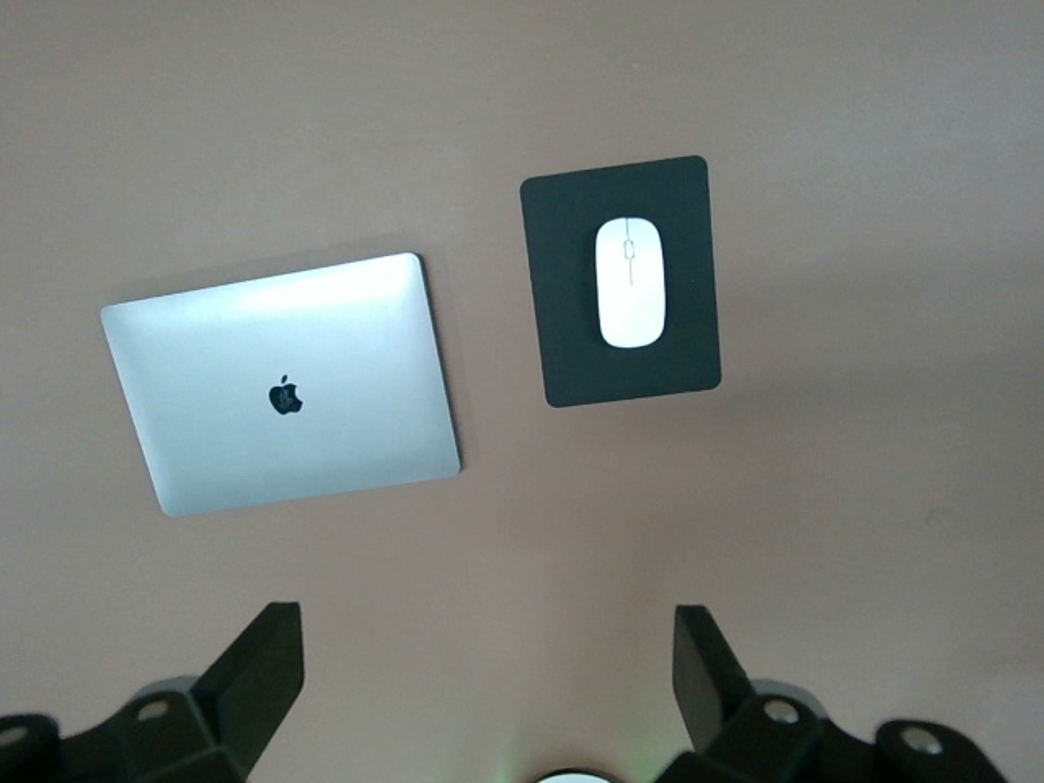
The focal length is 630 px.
Query: In the camera image, which way does the gripper travel when it goes straight from the mouse over to the silver laptop: left or right?
Result: left
Query: Would someone be mistaken to describe the mouse as smaller than the silver laptop?
Result: no
Query: If a gripper carried one of them right in front of its camera, which would leave less of the scene visible, the silver laptop or the mouse?
Result: the silver laptop
Query: If the robot collected items in top-down order as shown in the photo, which of the mouse or the silver laptop would be collected later?
Result: the silver laptop
Query: Pulling a blind down over this picture from the top, which disappears first: the mouse or the silver laptop?
Result: the mouse
Query: Suppose a hand passes sideways just in front of the lens, blocking the silver laptop earlier than the mouse. From which side, right or left, did it enter?
Result: left
